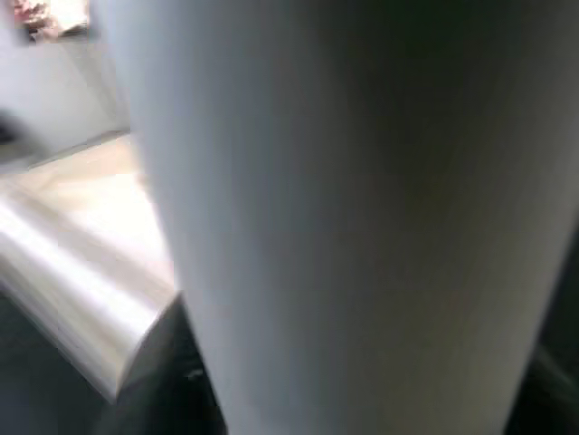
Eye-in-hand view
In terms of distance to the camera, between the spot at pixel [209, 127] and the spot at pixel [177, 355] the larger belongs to the spot at pixel [177, 355].
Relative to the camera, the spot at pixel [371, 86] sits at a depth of 1.4 inches.
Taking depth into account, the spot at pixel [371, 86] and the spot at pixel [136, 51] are 1.0 inches apart.
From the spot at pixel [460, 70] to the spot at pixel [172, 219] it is 1.5 inches.
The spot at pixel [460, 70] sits 1.4 inches from the camera.
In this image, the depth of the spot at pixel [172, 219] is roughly 2.0 inches.
